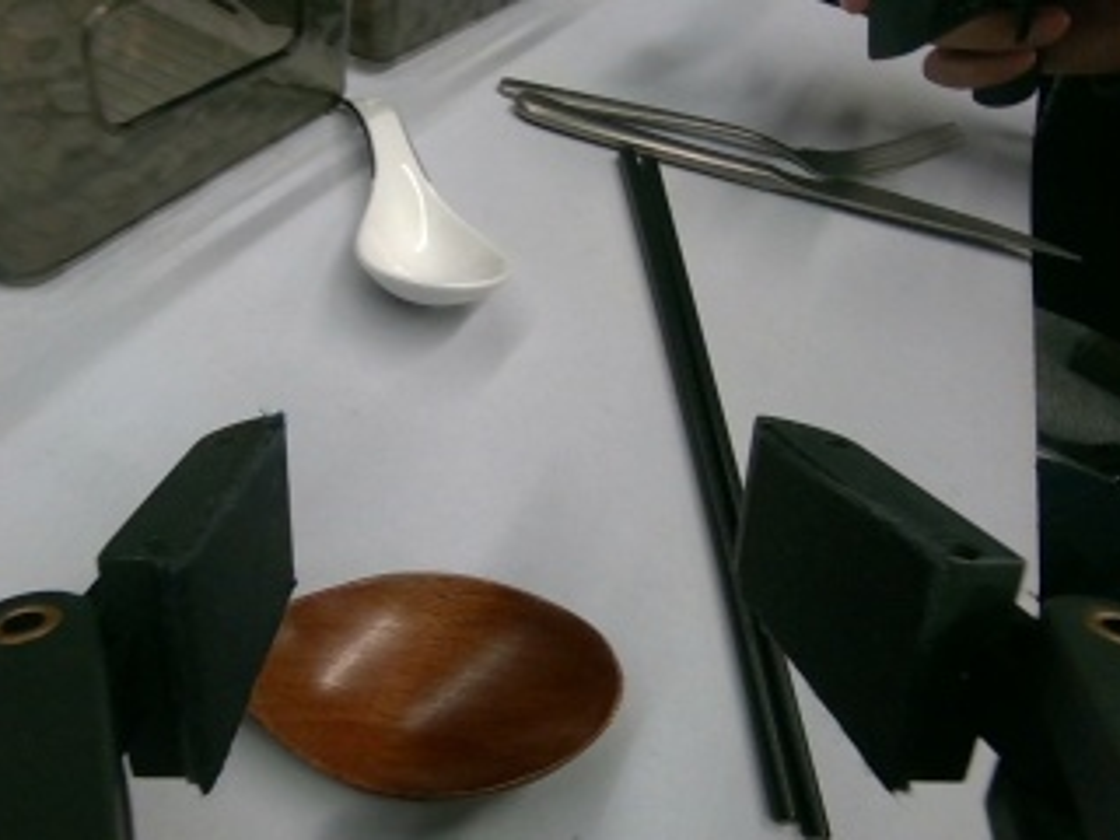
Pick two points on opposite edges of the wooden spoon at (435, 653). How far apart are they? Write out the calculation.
Actual size ≈ 4.1 cm
Opposite edges: (435, 575), (435, 796)
Apparent size = 796 - 575 = 221 px
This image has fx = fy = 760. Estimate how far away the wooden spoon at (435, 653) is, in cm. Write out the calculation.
Depth = focal length × actual size / apparent size = 760 × 4.1 / 221 = 14.1 cm
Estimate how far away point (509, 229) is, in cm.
25.6
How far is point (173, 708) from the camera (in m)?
0.07
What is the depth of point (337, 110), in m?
0.28
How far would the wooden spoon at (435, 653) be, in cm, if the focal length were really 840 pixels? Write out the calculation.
Depth = focal length × actual size / apparent size = 840 × 4.1 / 221 = 15.6 cm
